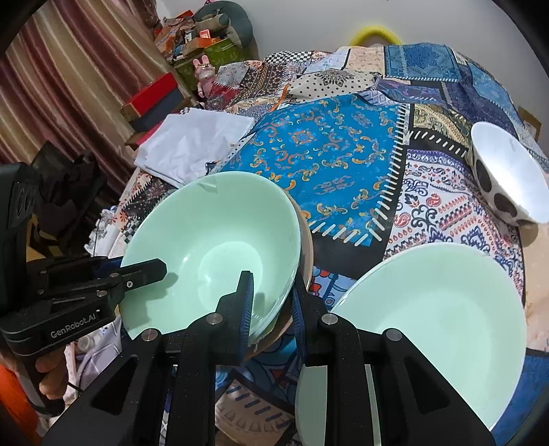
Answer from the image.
### Find the distance between the surface at x=105, y=199 and the surface at x=396, y=191.
Around 169.8 cm

### Judging from the image, how far is the surface at x=227, y=195 from the surface at x=335, y=169?
Around 11.9 cm

### What's the depth of the surface at x=375, y=241 in this frame?
Around 15.4 cm

### Which is nearer in depth, the surface at x=396, y=191 or the surface at x=105, y=199?
The surface at x=396, y=191

### Guess how far the surface at x=227, y=195 is from the lens.
Around 16.5 cm

### The surface at x=375, y=241 to the surface at x=292, y=167, how far?
Around 12.3 cm

### Is the surface at x=292, y=167 or the surface at x=370, y=359 the nearer one?
The surface at x=370, y=359

